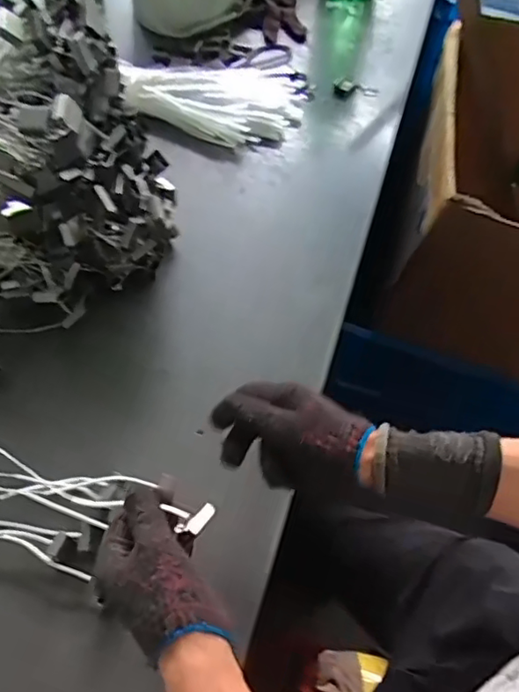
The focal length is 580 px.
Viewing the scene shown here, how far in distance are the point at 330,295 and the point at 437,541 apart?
31.8cm

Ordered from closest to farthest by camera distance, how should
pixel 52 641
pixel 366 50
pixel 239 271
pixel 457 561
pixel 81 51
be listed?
1. pixel 52 641
2. pixel 457 561
3. pixel 81 51
4. pixel 239 271
5. pixel 366 50

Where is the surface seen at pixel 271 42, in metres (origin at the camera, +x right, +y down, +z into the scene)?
(0.014, -0.523, 1.096)

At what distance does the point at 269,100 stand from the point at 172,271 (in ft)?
1.203

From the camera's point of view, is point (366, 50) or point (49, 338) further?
point (366, 50)

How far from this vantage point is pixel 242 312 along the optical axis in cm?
74.2

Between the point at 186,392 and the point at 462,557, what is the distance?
0.371m

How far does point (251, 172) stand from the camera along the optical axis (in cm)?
90.3

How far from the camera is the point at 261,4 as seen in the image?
1.124 m

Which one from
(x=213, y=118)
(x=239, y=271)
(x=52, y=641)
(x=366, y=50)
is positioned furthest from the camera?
(x=366, y=50)

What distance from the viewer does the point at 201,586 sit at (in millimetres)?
377

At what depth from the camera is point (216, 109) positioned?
0.926m

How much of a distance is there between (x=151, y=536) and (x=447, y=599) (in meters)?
0.322

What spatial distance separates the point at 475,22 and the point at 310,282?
660 millimetres

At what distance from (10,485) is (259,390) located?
29.0cm

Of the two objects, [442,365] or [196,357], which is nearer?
[196,357]

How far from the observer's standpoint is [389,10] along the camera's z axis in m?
1.180

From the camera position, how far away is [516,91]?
4.116 feet

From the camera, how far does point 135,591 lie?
14.46 inches

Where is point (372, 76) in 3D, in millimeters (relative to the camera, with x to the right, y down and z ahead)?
(180, -436, 1044)

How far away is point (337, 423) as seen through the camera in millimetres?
479

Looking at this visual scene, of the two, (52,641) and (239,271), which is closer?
(52,641)

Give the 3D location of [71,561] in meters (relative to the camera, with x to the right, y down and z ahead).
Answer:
(-0.186, 0.213, 0.532)
